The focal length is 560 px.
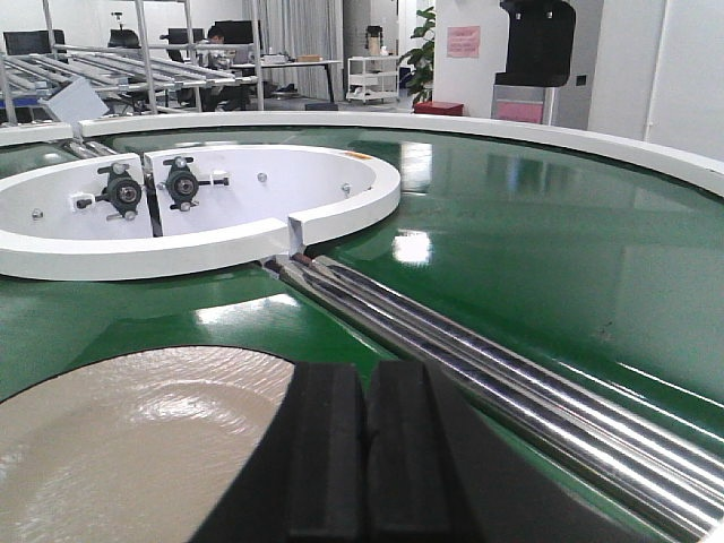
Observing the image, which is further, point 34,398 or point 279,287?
point 279,287

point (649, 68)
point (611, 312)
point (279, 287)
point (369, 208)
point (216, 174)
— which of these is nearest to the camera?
point (611, 312)

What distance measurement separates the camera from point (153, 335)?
48.7 cm

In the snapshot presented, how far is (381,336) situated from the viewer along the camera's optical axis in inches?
19.27

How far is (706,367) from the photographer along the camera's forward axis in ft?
1.398

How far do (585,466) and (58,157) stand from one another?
1.226m

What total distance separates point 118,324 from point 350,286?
0.734 feet

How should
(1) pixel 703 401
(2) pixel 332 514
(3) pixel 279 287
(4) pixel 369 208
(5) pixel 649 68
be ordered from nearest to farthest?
(2) pixel 332 514 → (1) pixel 703 401 → (3) pixel 279 287 → (4) pixel 369 208 → (5) pixel 649 68

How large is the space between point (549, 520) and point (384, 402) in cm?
3.6

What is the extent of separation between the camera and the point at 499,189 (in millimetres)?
933

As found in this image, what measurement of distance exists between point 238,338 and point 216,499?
19.8cm

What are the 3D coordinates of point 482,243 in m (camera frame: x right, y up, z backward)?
(0.153, 0.011, -0.692)

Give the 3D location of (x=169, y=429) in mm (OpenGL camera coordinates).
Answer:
(-113, -105, -334)

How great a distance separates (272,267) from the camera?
0.636 meters

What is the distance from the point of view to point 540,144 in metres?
1.286

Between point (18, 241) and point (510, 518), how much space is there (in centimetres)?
66.3

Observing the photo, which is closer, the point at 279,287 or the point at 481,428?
the point at 481,428

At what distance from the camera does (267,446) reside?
8.8 centimetres

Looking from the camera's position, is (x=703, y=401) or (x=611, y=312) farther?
(x=611, y=312)

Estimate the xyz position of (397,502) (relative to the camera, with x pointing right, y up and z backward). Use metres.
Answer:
(0.005, -0.034, -0.076)

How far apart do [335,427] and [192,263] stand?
53.9 centimetres

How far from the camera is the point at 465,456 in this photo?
0.272ft

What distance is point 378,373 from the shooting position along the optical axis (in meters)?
0.108
